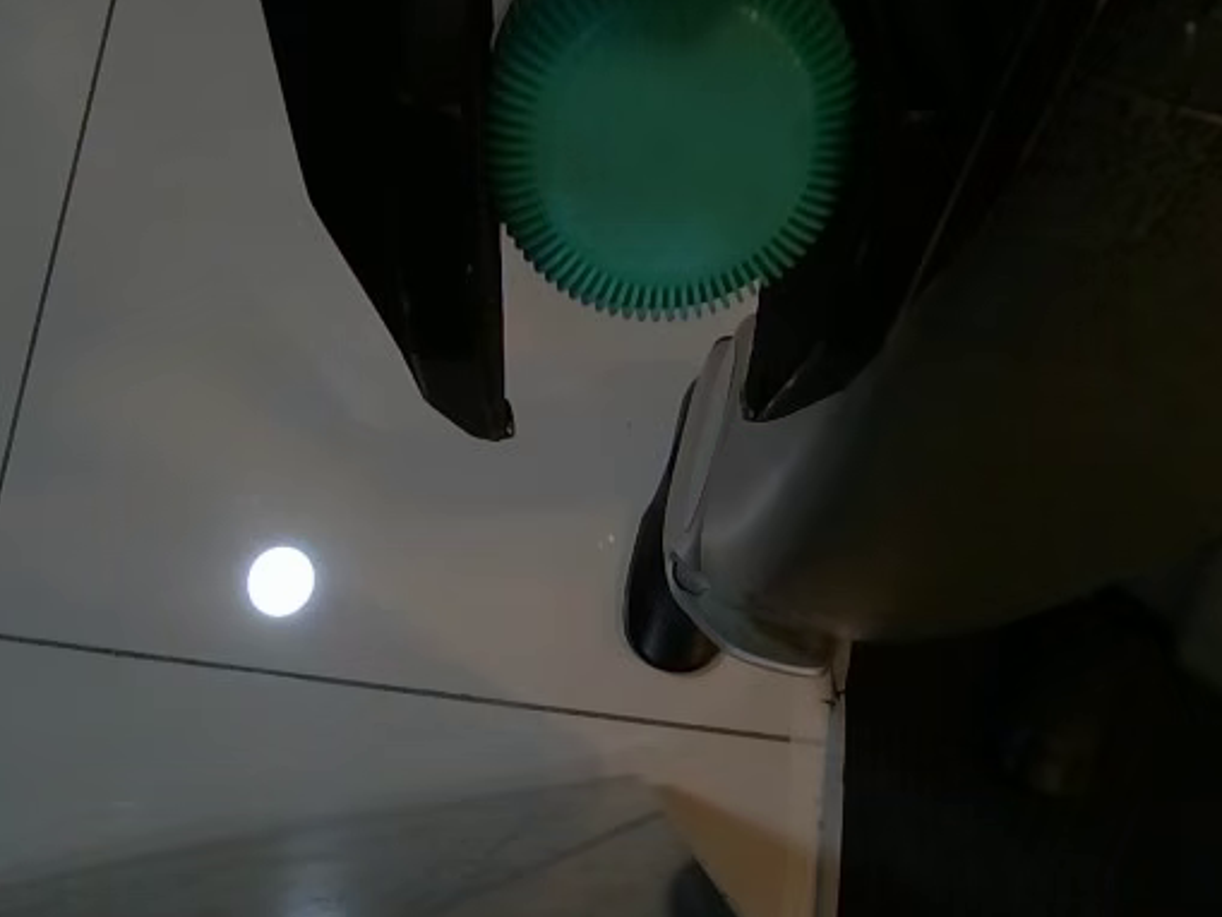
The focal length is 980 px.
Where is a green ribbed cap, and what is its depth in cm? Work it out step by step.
Position in the image: (673, 128)
Opposite edges: (490, 136), (848, 136)
Size in the image = 848 - 490 = 358 px
Real size ≈ 2.8 cm
Distance from the camera = focal length × real size / size in the image = 980 × 2.8 / 358 = 7.7 cm
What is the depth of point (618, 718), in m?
0.63
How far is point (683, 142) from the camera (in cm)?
7.7
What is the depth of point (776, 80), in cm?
7.4
